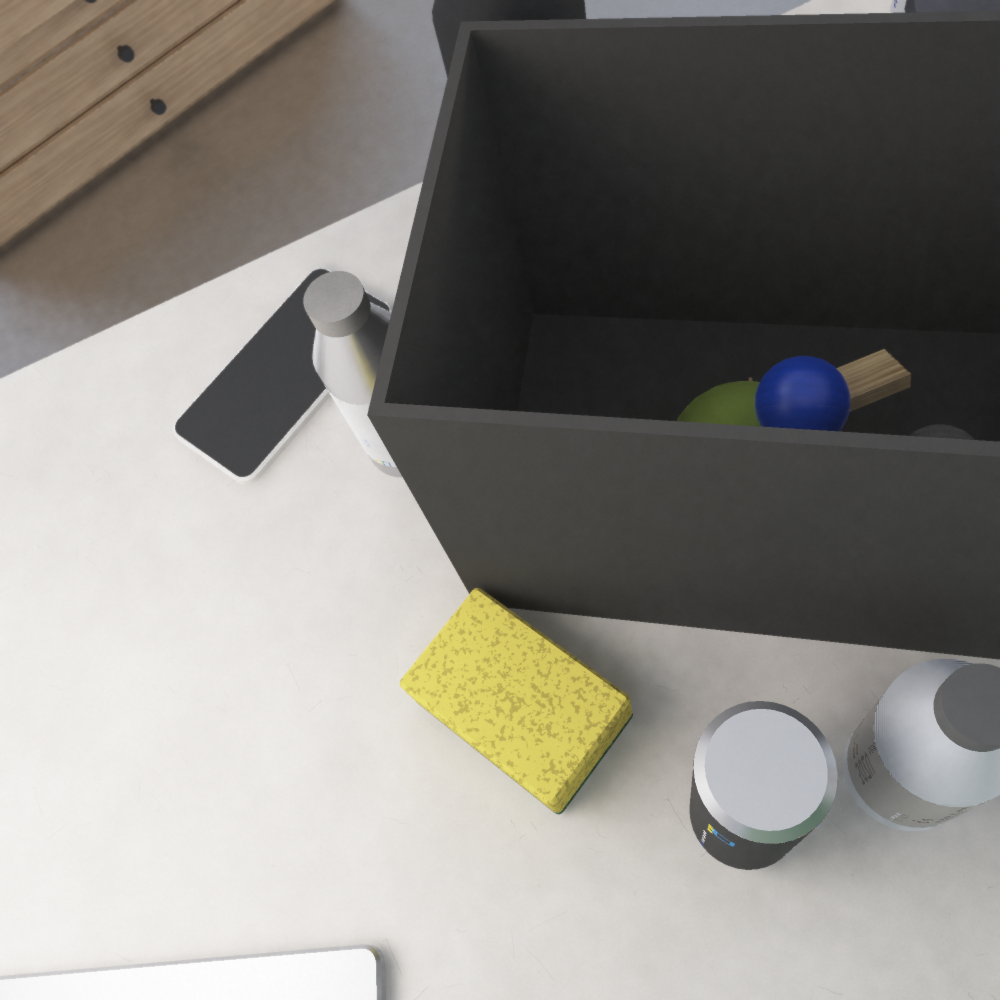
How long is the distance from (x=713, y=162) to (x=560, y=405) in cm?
17.2

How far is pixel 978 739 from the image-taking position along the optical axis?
1.174 ft

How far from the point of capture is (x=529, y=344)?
62.7 centimetres

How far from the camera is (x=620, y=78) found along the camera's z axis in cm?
45.2

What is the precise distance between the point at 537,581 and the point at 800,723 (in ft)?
0.546

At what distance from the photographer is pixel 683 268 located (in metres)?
0.570

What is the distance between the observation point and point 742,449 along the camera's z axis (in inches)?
13.58

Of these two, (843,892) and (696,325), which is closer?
(843,892)

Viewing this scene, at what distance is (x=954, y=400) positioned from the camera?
0.566 m

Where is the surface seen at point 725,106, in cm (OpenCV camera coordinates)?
(10.3, -18.0, 45.7)

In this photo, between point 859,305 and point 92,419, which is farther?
point 92,419

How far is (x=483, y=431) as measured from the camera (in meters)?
0.364

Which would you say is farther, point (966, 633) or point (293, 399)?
point (293, 399)

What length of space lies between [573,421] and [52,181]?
5.685 ft

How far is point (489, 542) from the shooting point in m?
0.469

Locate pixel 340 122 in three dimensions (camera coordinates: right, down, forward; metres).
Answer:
(-0.288, -0.681, 1.800)

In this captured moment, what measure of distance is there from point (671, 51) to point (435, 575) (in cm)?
29.9

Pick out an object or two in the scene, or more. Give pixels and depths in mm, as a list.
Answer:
- sponge [518, 699]: 499 mm
- phone [260, 394]: 637 mm
